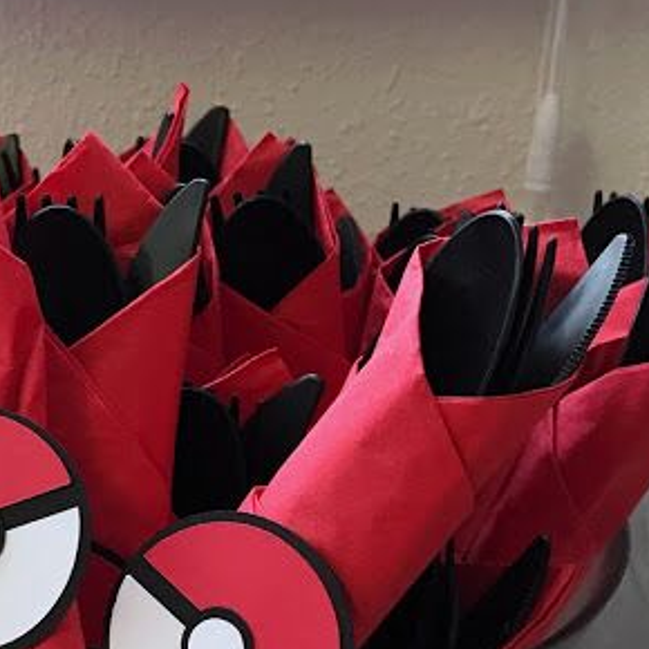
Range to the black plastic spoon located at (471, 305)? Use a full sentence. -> The distance from the camera to the black plastic spoon located at (471, 305) is 529 mm.
